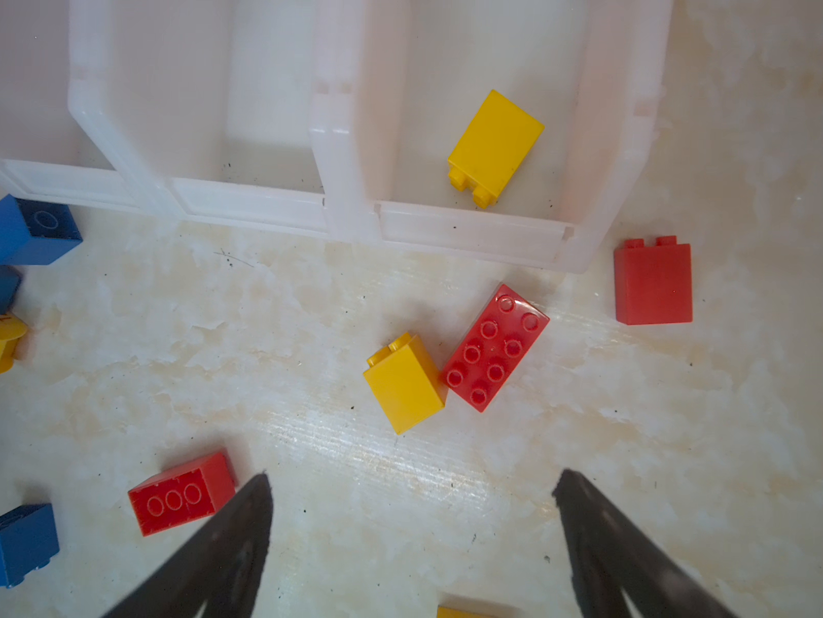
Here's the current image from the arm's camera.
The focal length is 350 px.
Input: Which way, left or right, should you tell someone standing in front of the camera and facing it to turn so the containers at x=246, y=207 is straight ahead?
Output: right
Input: From the viewpoint of someone standing in front of the camera but facing away from the lens, on which side, right or left, does the red studded brick at x=496, y=348 sit relative to the red block at x=652, y=284?
Output: left
Input: If this photo were printed on thin paper and held up to a light, would the red block at x=652, y=284 look to the left or right of the red studded brick at x=496, y=348 when seen from the front?
Output: right
